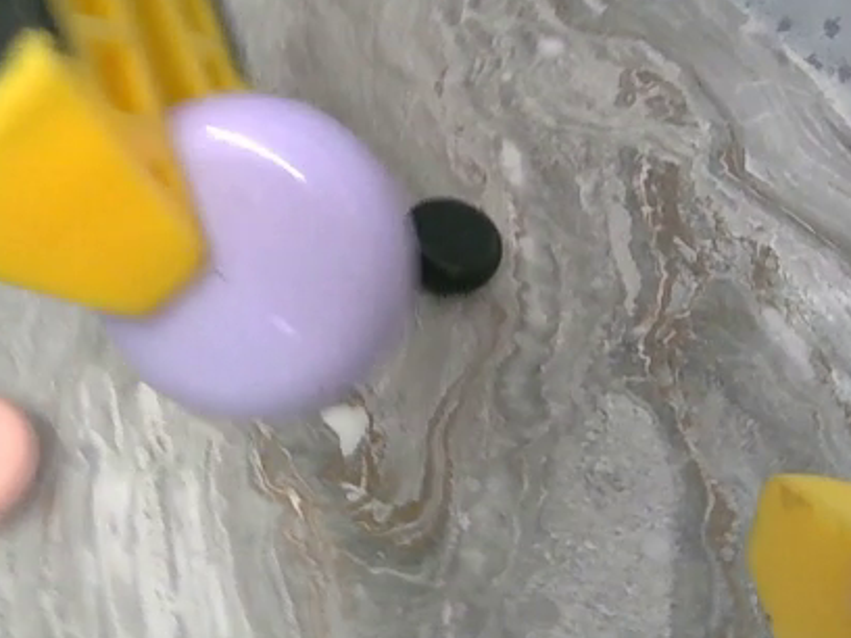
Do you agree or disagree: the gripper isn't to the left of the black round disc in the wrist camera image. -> disagree
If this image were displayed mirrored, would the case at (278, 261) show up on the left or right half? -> right
